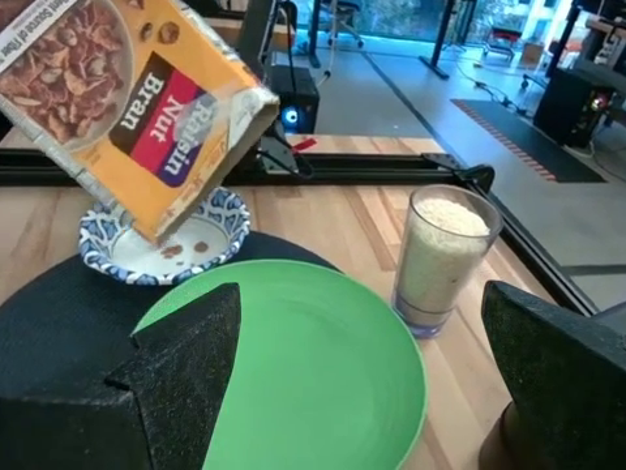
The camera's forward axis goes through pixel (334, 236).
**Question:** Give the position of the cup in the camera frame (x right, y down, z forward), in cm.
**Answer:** (10.9, -1.1, 39.2)

